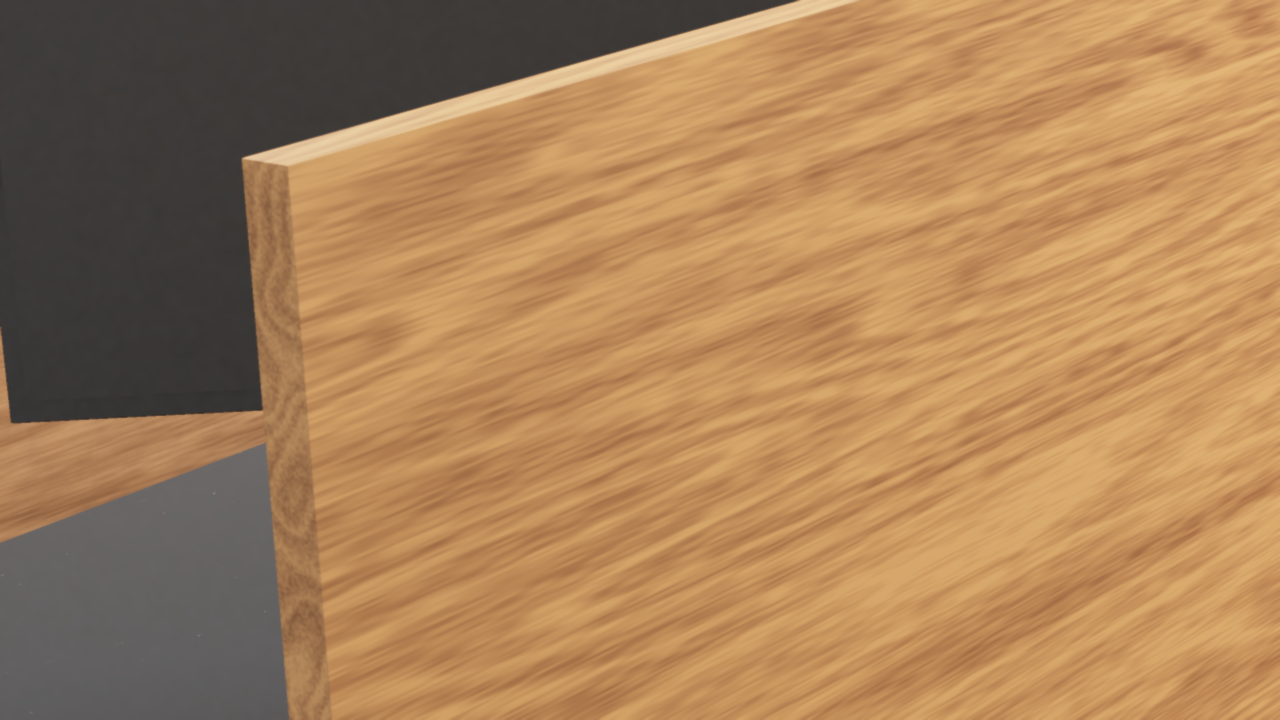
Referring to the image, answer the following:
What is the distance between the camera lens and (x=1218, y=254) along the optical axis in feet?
4.580

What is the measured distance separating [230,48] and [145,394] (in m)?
0.182

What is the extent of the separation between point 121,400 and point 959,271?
1.661ft

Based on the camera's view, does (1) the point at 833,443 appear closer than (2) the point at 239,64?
Yes

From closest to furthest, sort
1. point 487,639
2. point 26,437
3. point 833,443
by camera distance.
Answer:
point 487,639 → point 833,443 → point 26,437

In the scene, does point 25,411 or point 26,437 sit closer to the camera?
point 25,411

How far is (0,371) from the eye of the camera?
2204 millimetres

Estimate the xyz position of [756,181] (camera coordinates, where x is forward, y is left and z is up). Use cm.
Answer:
(112.0, -4.2, 6.4)

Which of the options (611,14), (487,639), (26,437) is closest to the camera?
(487,639)

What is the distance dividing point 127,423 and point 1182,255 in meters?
1.124

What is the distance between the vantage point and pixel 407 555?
100.6 cm

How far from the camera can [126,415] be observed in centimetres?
155.9

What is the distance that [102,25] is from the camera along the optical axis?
1.501 metres

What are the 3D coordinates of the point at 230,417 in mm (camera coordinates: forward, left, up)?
(2387, 314, -44)

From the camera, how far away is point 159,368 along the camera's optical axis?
61.10 inches

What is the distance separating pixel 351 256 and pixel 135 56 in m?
0.575

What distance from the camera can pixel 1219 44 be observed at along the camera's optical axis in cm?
136.7

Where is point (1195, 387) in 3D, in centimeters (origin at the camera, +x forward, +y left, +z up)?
(139.8, -24.9, -1.2)

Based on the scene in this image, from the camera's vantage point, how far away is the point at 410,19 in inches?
59.24

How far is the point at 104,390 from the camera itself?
1554 mm

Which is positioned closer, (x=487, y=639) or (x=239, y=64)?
(x=487, y=639)

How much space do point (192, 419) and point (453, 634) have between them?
1.356 metres

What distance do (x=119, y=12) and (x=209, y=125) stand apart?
0.069 meters
